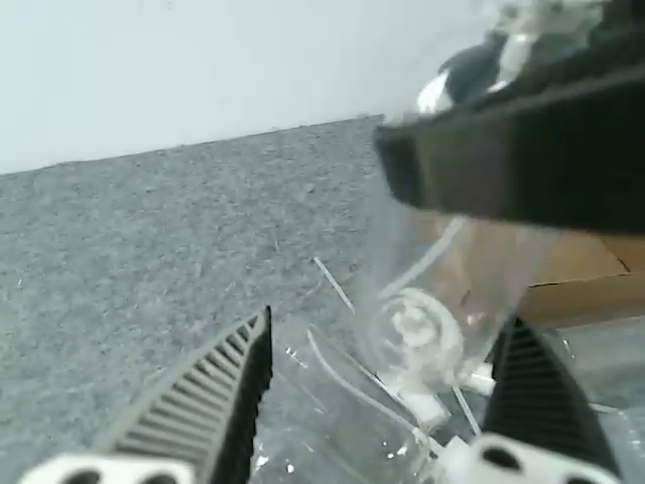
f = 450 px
Along the camera's viewing axis, pixel (x=286, y=135) is 48.1cm out.
The photo places pixel (x=473, y=140) at a depth of 6.1cm.
Seen from the camera, of pixel (x=58, y=333) and pixel (x=74, y=442) the further one is pixel (x=58, y=333).
The camera is separated from pixel (x=230, y=421) by 8.6cm.
Of pixel (x=65, y=120) and pixel (x=314, y=272), the more distant from the viewpoint is pixel (x=65, y=120).
